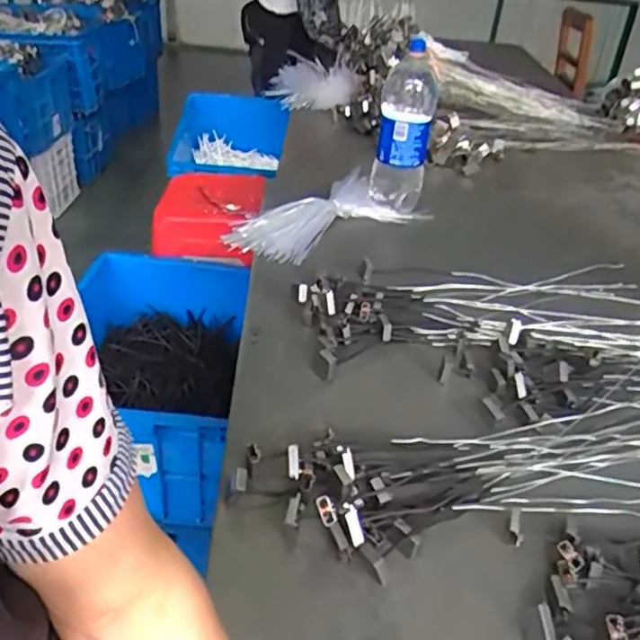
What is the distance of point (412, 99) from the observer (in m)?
1.221

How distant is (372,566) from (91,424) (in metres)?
0.411

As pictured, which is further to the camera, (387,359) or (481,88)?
(481,88)

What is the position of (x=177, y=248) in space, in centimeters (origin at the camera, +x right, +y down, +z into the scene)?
(-35.7, -17.9, 162.5)

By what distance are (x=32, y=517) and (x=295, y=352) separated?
655 mm

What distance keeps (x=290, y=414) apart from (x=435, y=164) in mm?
1094

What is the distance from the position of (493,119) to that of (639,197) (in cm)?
55.2

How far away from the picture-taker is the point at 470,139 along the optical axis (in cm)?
181.8

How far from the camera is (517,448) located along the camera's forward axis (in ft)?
2.584

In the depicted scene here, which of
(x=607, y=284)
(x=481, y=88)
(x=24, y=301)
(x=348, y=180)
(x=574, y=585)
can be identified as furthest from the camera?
(x=481, y=88)

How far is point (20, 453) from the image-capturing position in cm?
26.2

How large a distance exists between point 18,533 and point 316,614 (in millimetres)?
398

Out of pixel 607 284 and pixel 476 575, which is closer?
pixel 476 575

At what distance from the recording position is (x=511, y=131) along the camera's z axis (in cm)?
197.1

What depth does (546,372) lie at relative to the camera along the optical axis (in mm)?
891

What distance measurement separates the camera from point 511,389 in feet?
2.799

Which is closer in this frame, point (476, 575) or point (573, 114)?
point (476, 575)

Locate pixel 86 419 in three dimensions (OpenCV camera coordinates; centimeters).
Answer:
(-10.4, 4.4, 29.0)

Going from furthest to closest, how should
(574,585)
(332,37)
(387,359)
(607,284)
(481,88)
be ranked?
1. (332,37)
2. (481,88)
3. (607,284)
4. (387,359)
5. (574,585)

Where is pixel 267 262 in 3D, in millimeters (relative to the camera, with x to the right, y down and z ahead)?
(-94, -102, 1154)

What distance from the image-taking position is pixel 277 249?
3.826ft

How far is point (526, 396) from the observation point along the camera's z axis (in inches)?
32.74
